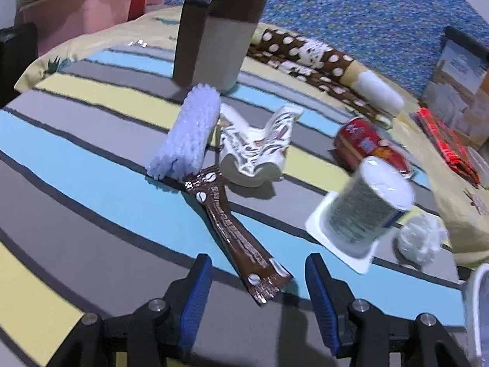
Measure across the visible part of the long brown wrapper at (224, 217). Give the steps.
True span ≈ 9.0 cm
Endpoints: (195, 174), (276, 294)
Apparent span = √((276 - 195)² + (294 - 174)²) = 145 px
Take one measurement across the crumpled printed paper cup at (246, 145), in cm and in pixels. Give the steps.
True span ≈ 4.7 cm
Endpoints: (221, 145), (288, 146)
Apparent span = √((288 - 221)² + (146 - 145)²) = 67 px
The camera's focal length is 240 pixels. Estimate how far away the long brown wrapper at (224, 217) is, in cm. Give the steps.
Depth = focal length × true span / apparent span = 240 × 9.0 / 145 = 14.9 cm
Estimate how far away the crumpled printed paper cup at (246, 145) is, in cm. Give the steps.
Depth = focal length × true span / apparent span = 240 × 4.7 / 67 = 16.8 cm
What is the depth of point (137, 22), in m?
0.664
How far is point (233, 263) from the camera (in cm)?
13.6
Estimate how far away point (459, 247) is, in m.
0.517
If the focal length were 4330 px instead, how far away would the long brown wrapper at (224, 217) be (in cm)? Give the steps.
Depth = focal length × true span / apparent span = 4330 × 9.0 / 145 = 268.8 cm
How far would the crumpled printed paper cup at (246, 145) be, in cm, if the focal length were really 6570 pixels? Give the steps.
Depth = focal length × true span / apparent span = 6570 × 4.7 / 67 = 460.9 cm
